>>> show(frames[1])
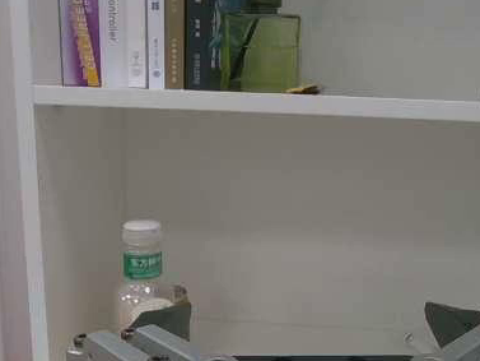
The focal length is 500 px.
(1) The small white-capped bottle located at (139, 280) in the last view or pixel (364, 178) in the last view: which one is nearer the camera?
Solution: small white-capped bottle located at (139, 280) in the last view
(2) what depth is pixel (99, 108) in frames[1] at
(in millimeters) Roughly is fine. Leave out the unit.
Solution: 658
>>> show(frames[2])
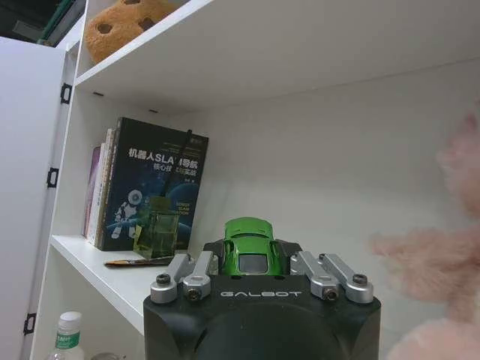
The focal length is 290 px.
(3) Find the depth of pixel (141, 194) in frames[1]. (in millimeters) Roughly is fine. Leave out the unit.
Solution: 763
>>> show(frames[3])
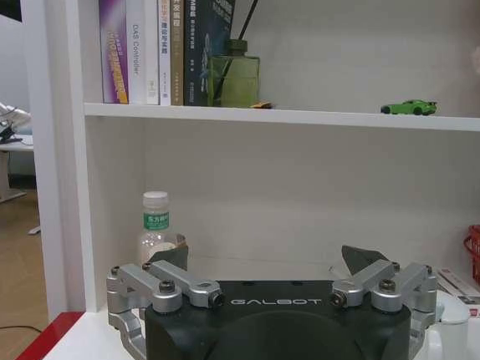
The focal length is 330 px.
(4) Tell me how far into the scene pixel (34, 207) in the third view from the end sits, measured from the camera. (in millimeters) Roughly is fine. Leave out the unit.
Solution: 524
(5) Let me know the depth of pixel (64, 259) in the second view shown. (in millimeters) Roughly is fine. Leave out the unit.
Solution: 654
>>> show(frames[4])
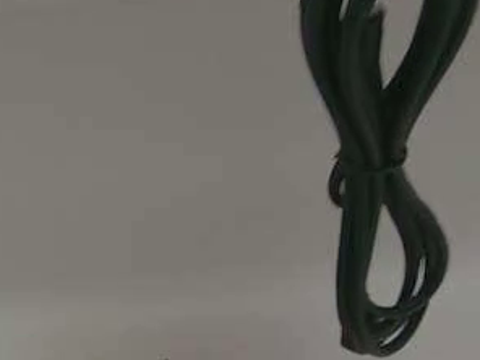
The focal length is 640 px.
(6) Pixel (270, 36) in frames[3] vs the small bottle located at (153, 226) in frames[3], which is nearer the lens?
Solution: small bottle located at (153, 226) in frames[3]
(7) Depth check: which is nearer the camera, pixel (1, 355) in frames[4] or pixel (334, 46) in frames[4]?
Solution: pixel (334, 46) in frames[4]
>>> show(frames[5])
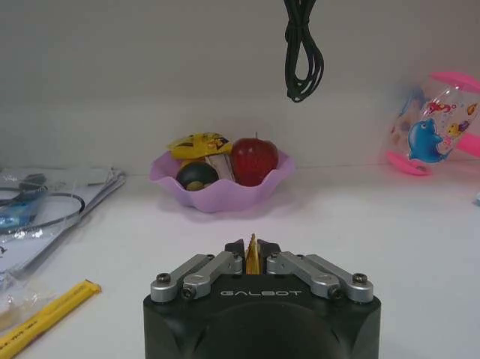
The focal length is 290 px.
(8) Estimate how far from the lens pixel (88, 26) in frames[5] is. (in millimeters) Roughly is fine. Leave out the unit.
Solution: 473
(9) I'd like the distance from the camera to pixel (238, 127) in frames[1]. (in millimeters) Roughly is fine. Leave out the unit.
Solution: 727
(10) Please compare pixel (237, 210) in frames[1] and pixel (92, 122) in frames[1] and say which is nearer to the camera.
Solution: pixel (92, 122) in frames[1]
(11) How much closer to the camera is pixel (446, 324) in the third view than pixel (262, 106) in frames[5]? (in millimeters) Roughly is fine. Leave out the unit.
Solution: 125
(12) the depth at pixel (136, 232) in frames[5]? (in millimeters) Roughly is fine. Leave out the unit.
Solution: 367
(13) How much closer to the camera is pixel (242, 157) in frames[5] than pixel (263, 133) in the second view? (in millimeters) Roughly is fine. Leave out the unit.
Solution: 105
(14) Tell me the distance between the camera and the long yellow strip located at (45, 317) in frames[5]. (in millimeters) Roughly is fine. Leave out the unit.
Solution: 229
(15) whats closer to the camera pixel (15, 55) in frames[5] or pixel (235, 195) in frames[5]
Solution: pixel (235, 195) in frames[5]
